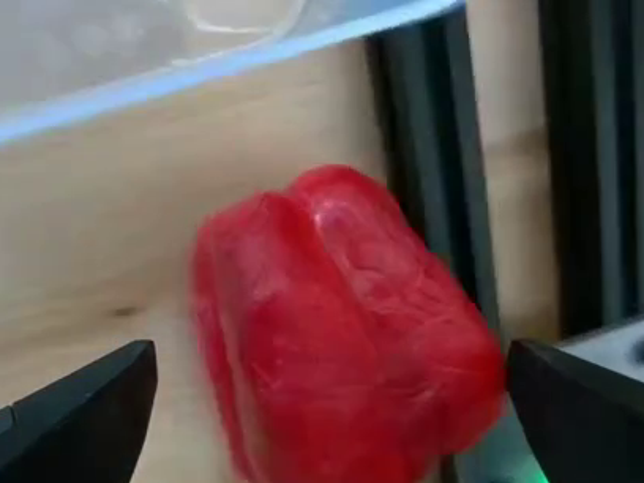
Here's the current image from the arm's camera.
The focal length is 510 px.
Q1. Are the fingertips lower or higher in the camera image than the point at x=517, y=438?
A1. Higher

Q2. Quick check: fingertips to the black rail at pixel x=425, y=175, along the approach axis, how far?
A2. 5 centimeters

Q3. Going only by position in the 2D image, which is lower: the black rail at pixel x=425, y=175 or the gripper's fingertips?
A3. The gripper's fingertips

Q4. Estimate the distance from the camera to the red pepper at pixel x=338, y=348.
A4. 10 centimeters

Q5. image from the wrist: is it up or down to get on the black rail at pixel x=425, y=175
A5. Up

